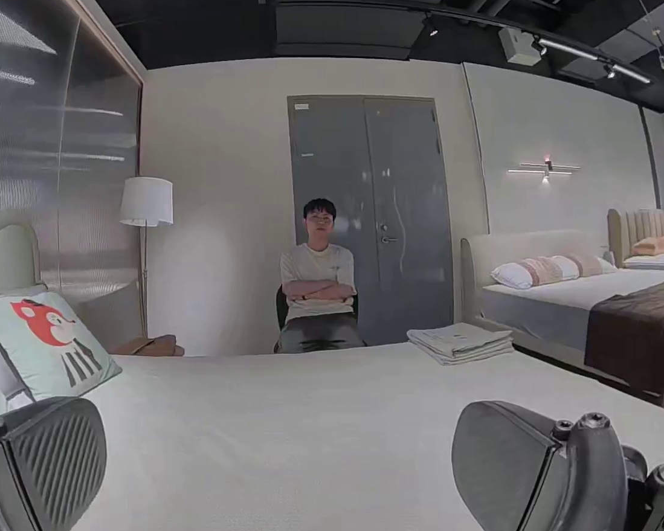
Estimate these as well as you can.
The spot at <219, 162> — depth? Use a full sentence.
As far as I can tell, the spot at <219, 162> is 2.72 m from the camera.
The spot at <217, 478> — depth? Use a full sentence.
As far as I can tell, the spot at <217, 478> is 0.52 m from the camera.
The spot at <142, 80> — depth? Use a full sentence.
As far as I can tell, the spot at <142, 80> is 2.56 m from the camera.
